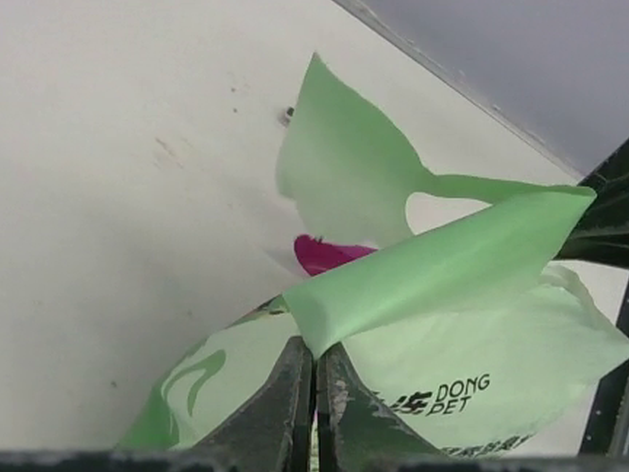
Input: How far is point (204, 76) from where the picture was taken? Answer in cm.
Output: 54.6 centimeters
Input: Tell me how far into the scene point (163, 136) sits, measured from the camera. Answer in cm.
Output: 50.5 centimeters
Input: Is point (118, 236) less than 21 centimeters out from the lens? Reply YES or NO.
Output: NO
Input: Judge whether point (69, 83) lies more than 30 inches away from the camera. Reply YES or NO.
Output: NO
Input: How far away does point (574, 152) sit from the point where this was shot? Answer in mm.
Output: 715 millimeters
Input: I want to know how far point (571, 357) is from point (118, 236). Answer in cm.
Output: 35.0 centimeters
